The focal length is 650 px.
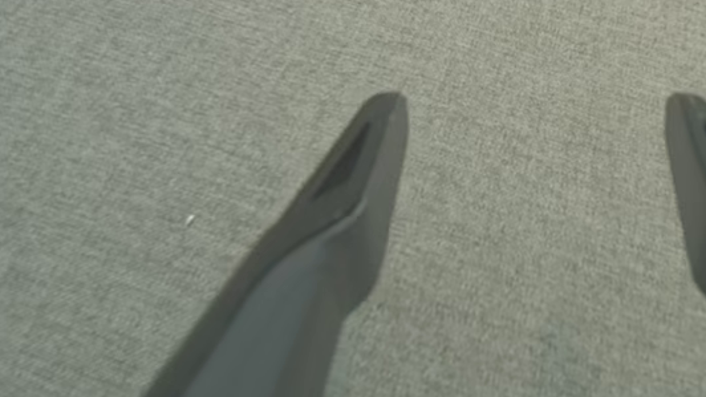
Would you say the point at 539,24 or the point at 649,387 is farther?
the point at 539,24

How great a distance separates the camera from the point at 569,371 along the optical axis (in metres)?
0.142

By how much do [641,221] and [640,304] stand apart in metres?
0.021

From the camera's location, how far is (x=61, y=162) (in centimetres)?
17.2

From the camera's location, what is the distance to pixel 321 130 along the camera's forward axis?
170 millimetres

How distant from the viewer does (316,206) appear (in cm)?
8.6

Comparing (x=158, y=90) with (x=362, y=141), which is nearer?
(x=362, y=141)

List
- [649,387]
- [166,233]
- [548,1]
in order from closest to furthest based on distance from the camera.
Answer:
[649,387] → [166,233] → [548,1]

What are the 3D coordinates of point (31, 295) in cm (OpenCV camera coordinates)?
(-6.6, 1.9, 16.1)

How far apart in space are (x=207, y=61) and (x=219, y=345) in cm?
12.2

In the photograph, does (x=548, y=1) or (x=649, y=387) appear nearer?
(x=649, y=387)

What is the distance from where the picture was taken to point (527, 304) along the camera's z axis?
14.8cm

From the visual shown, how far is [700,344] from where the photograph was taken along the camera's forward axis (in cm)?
14.0

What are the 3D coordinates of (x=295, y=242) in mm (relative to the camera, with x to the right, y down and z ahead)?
(-6, 5, 83)

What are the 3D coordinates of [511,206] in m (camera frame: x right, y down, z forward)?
(0.038, 0.002, 0.157)

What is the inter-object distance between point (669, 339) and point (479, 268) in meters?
0.046

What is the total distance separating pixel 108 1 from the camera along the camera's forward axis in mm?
193

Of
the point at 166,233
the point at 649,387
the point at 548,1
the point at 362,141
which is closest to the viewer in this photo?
the point at 362,141

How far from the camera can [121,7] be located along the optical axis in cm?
19.1

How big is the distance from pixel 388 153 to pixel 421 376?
68mm

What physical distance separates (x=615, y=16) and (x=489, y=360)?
4.24 inches

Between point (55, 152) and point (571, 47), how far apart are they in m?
0.135

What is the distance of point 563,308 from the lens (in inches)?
5.78
